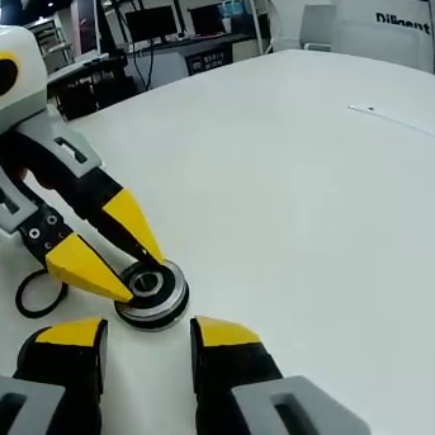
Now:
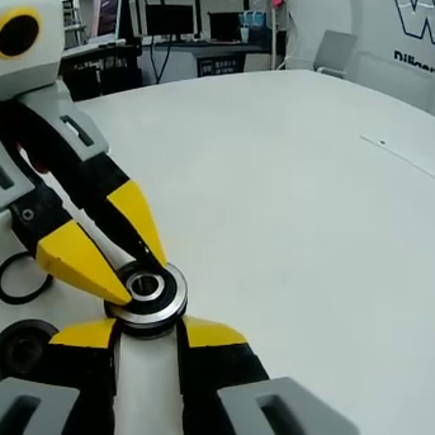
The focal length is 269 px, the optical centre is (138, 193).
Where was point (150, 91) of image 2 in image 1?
[140, 99]
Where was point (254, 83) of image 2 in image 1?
[240, 72]
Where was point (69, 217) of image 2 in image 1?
[70, 231]
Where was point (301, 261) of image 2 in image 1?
[297, 238]
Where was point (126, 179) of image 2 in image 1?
[119, 189]
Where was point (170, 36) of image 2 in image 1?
[155, 39]
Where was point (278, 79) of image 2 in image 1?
[264, 64]
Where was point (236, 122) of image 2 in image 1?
[225, 115]
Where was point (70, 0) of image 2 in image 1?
[51, 21]
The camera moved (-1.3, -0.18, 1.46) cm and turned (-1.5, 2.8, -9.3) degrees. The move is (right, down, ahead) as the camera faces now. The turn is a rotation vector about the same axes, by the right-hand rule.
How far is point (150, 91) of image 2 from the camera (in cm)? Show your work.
Match in image 1: (140, 99)
Lens distortion: too large to triangulate
Estimated depth ≈ 56.4 cm
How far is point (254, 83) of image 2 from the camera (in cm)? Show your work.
Match in image 1: (240, 72)
Lens distortion: too large to triangulate
Estimated depth ≈ 59.4 cm
